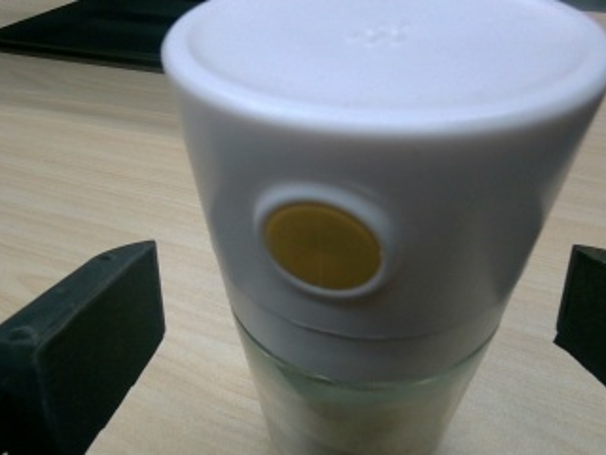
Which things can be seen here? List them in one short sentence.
In view are a container with a white top and clear lower part, a wood-grain tabletop, a dark flat object in the background and two dark gripper fingers.
How far off is the white cap at pixel (375, 190) from whoever took this picture in cm?
3.8 centimetres.
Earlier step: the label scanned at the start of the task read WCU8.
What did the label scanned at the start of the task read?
The label read WCU8.
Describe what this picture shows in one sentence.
A container with a white top, a round gold-coloured button-like spot and a clear lower part stands on a light wood-grain table between two dark gripper fingers.
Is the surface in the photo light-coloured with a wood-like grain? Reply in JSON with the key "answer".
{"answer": "yes"}
Measure the straight-line distance from the spot at (599, 349) to the white cap at pixel (375, 190). Report lengths in cm.
6.3 centimetres.
